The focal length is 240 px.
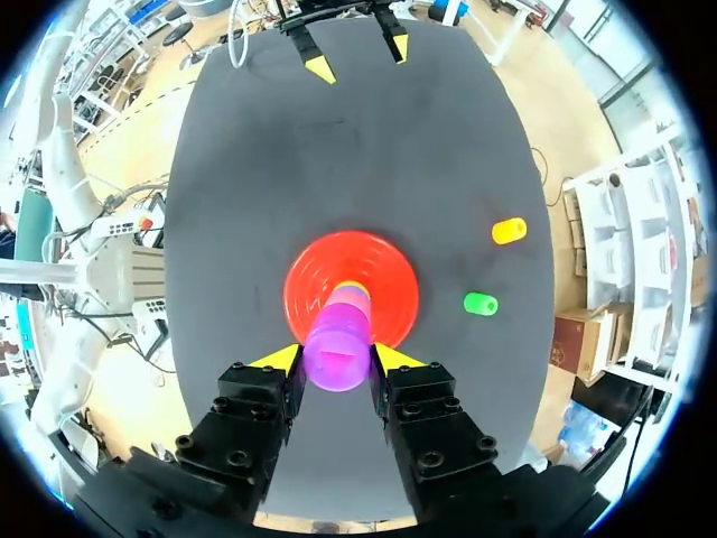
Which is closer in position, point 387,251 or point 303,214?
point 387,251

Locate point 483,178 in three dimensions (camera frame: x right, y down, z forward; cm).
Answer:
(20.7, -12.5, 29.6)

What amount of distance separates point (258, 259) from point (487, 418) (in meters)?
0.45

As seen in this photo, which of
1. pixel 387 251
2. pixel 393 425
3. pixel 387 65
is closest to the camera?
pixel 393 425

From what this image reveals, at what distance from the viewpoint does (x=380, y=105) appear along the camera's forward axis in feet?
1.02

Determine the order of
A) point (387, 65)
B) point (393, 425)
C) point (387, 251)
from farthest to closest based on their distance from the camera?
point (387, 65) > point (387, 251) > point (393, 425)

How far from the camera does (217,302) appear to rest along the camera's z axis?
1.052ft

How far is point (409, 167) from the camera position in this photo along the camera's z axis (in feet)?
1.00

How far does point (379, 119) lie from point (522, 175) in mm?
252

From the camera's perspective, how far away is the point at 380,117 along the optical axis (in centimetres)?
31.1

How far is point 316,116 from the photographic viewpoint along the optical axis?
0.32 m

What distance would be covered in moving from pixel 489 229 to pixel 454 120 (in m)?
0.18

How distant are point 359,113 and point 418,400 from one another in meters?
0.37

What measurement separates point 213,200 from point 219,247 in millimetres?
78

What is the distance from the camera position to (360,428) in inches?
11.75

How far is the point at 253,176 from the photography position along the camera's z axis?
321 millimetres

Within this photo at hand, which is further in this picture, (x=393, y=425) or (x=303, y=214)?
(x=303, y=214)

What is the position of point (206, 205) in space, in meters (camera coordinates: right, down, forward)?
(-0.222, -0.090, 0.325)

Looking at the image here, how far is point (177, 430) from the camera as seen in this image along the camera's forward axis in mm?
1120

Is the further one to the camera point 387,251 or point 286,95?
point 286,95

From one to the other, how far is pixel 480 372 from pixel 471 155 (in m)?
0.33

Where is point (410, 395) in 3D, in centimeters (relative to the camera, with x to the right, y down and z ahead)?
(2.4, 4.8, 7.4)

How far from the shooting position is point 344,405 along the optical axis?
0.30 metres
